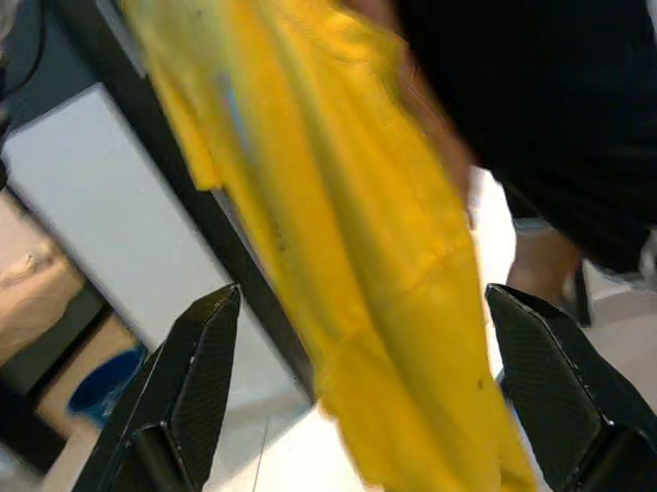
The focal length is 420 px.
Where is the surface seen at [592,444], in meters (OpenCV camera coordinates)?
(0.045, 0.035, 0.069)

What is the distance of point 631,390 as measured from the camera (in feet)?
0.24

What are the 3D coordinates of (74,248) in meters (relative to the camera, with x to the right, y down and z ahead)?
(-0.610, 0.022, 0.981)

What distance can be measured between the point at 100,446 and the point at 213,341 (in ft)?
0.09

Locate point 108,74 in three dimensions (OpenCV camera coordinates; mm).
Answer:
(-465, -348, 864)

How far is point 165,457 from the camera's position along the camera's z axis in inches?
2.69

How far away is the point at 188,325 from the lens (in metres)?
0.09

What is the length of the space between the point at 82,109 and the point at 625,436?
1.02 m

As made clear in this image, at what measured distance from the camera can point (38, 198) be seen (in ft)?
3.09

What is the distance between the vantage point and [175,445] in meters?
0.07

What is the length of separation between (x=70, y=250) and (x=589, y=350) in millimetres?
1126

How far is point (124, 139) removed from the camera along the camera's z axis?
88.3 cm

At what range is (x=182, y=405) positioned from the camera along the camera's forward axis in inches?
2.80

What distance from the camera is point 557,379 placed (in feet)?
0.26

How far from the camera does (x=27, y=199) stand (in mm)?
944
